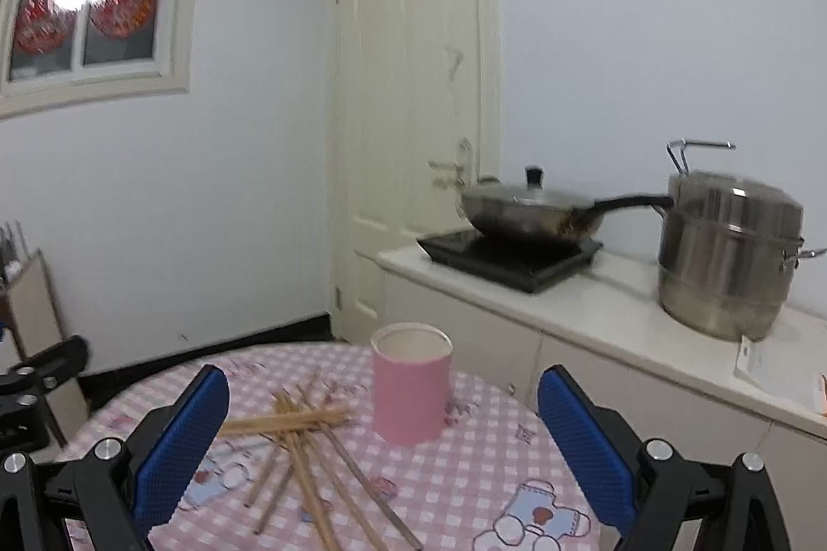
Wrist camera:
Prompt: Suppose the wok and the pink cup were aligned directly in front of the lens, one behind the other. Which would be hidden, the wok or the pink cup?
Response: The wok

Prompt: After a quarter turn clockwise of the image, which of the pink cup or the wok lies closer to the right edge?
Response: The wok

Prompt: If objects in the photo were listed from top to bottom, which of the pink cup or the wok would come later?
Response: The pink cup

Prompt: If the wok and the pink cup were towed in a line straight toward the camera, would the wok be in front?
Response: No

